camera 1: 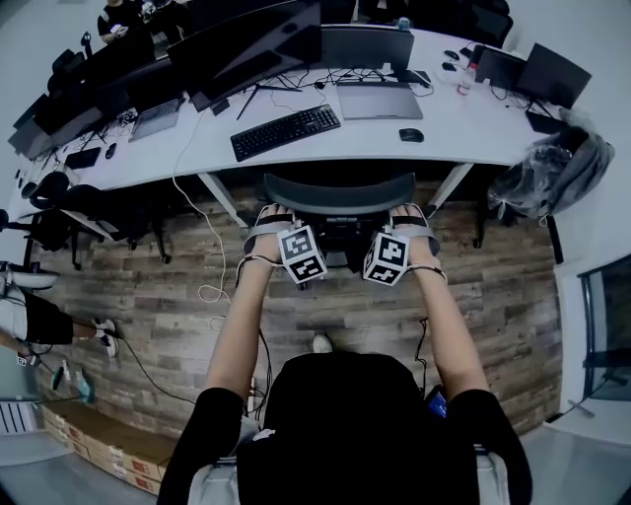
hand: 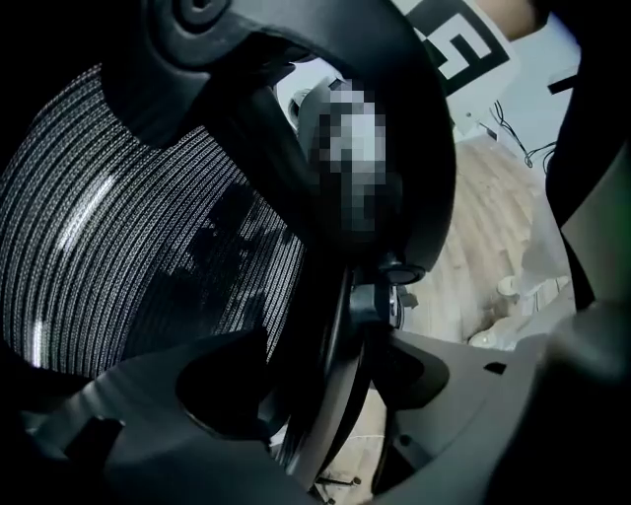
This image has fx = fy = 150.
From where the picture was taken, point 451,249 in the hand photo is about 84 centimeters away.
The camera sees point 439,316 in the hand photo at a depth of 73 centimeters.
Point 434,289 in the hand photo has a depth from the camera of 81 centimeters.
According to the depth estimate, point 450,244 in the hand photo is 86 centimeters from the camera.
